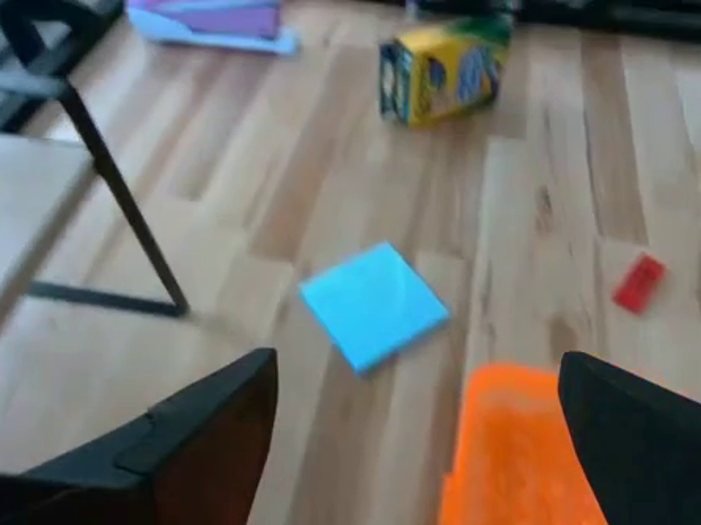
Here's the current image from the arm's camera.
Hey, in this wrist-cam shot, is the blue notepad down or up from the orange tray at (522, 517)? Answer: Up
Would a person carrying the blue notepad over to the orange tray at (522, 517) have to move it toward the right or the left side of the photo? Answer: Right
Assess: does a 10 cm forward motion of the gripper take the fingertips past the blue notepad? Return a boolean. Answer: False
